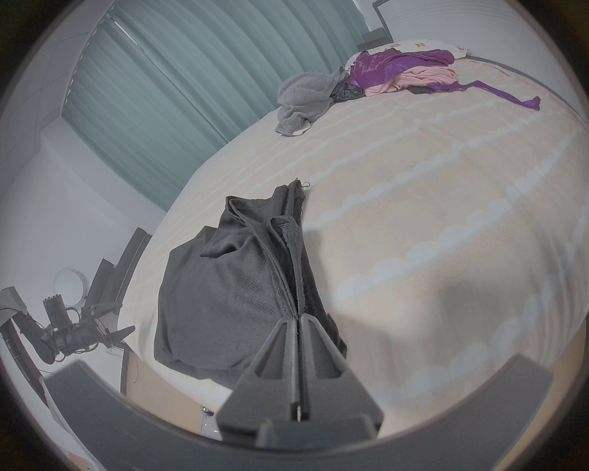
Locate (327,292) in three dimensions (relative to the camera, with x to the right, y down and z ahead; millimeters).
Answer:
(26, 43, 116)

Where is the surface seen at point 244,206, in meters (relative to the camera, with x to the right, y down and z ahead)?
(-0.060, -0.035, 0.186)

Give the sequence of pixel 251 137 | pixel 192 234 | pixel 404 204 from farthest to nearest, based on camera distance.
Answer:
pixel 251 137 → pixel 192 234 → pixel 404 204

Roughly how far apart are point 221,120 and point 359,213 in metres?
1.741

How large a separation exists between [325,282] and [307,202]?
0.327 ft

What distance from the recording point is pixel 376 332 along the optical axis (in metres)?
0.083

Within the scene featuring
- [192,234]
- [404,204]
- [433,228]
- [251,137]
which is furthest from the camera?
[251,137]

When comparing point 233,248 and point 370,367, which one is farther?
point 233,248

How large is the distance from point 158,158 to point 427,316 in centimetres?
239.9

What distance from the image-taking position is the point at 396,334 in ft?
0.250

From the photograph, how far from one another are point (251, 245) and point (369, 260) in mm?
107

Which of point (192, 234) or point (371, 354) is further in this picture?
point (192, 234)

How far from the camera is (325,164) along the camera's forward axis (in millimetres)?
210

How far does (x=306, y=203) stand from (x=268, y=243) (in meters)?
0.079

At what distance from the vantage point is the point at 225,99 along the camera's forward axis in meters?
1.101

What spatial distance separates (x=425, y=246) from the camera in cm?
9.3

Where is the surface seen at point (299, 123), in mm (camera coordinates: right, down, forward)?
(12, -261, 322)

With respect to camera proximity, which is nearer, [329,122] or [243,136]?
[329,122]

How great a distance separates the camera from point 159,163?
148.8 centimetres

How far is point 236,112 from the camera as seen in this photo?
1.211m

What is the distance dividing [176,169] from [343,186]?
86.78 inches

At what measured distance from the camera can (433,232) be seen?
0.094m

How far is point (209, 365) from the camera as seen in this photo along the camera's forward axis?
0.118m
